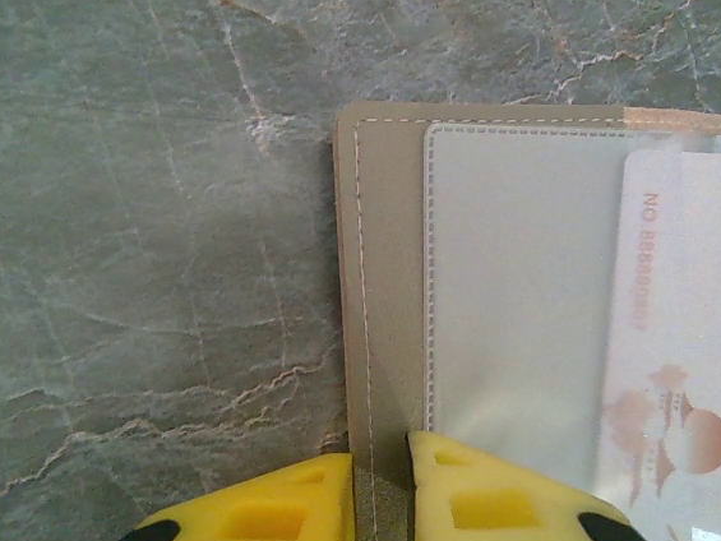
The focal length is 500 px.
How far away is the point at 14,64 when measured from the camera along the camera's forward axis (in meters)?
0.083

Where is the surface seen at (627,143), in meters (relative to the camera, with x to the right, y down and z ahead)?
(0.054, -0.026, 0.101)

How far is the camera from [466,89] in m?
0.100

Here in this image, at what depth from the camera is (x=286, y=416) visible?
92 mm

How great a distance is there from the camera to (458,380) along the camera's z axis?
96 millimetres

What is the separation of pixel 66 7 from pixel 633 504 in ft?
0.469

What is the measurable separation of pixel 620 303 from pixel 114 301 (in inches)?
3.80

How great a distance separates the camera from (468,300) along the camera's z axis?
0.313 ft

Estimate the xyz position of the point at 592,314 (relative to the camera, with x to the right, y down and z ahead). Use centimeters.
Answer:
(4.7, 0.9, 10.0)

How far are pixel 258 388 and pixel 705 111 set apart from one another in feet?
0.376

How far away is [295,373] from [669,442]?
80mm

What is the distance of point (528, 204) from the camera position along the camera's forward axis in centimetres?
9.6

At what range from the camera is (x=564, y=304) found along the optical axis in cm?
9.9

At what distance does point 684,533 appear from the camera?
0.104 metres

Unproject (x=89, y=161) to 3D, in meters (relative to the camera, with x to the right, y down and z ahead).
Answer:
(-0.046, -0.018, 0.085)

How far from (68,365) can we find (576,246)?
96 mm

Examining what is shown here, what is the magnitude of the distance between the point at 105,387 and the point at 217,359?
0.019 m

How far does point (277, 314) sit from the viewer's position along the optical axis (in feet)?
0.302
